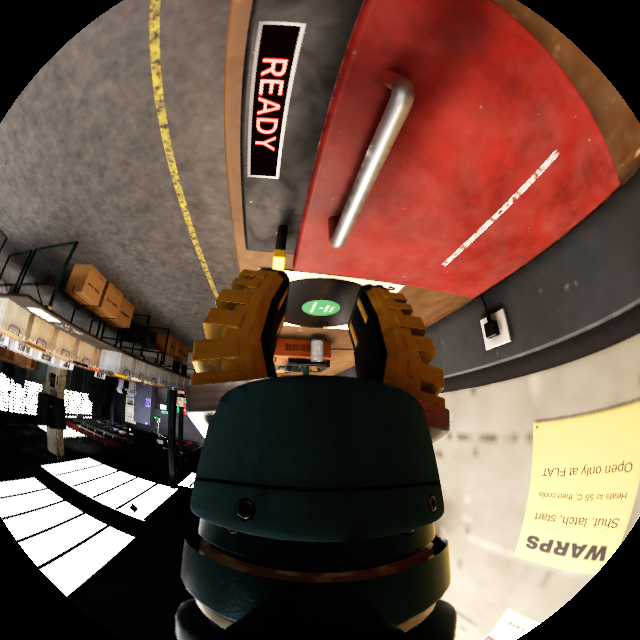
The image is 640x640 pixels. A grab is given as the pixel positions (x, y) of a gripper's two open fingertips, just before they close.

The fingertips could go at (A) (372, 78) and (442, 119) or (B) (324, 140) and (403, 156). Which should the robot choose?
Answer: B

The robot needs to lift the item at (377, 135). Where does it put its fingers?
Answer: [[324, 152], [396, 162]]

